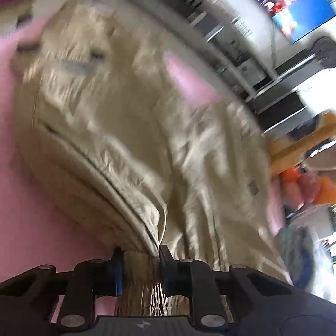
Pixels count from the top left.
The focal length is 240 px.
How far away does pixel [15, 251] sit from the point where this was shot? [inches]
5.3 in.
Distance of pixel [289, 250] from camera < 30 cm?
No.
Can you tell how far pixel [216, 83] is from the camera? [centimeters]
211.8 cm.
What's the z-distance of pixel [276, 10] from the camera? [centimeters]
175.8 cm.
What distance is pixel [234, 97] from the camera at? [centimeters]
228.5 cm.
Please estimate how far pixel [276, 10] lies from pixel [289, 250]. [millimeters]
2321 mm.
